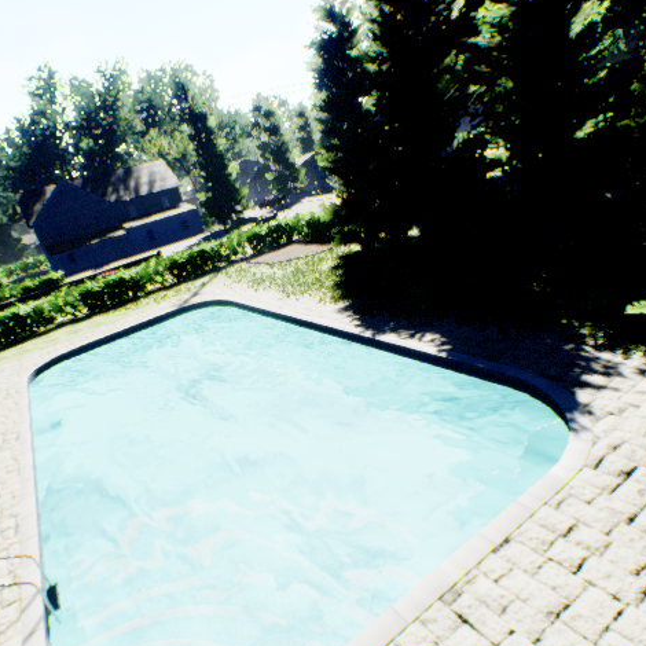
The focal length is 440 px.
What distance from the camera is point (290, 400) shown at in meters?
16.1

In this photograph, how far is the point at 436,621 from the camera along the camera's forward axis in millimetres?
5133

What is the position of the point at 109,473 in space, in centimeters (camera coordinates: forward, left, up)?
(1408, 735, -518)

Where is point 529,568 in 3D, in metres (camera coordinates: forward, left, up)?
(5.60, -2.57, -3.10)

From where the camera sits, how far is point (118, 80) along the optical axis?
222ft

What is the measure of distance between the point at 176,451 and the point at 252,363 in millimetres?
7181

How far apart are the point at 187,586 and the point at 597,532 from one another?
670 cm

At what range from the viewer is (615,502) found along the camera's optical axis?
20.8 feet

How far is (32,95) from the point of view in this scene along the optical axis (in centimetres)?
6801

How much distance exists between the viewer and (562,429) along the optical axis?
8.80 meters

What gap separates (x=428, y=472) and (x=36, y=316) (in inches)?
999

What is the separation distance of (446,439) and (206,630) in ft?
24.7

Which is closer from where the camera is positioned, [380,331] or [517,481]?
[517,481]

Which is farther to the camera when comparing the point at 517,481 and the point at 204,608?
the point at 517,481

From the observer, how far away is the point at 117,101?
227 feet

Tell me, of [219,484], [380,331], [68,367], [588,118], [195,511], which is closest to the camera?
[195,511]

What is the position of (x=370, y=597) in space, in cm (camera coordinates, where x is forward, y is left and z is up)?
(743, -80, -478)

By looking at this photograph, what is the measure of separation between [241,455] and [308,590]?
6470mm

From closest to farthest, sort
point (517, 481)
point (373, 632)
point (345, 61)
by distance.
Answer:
point (373, 632)
point (517, 481)
point (345, 61)

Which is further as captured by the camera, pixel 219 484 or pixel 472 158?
pixel 472 158

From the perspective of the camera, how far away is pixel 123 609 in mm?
7437

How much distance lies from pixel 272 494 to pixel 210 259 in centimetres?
2318

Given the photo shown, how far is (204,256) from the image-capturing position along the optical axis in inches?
1221
